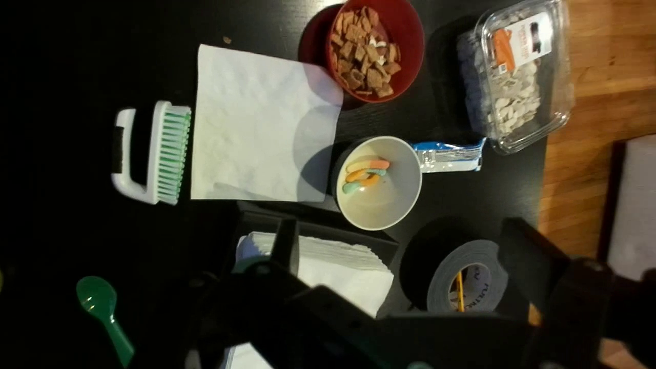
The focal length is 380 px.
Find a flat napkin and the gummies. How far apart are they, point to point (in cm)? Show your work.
Flat napkin: pixel (262, 128), depth ≈ 43.8 cm
Gummies: pixel (367, 166), depth ≈ 48.1 cm
Gap in the image plane ≈ 13.3 cm
Depth gap = 48.1 − 43.8 = 4.3 cm
Straight-line distance = √(gap in the image plane² + depth gap²) = √(13.3² + 4.3²) = 14.0 cm
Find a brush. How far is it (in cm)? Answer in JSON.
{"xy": [159, 154], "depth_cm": 37.0}
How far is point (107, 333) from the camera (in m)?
0.425
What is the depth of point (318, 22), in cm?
43.2
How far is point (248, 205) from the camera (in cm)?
43.5
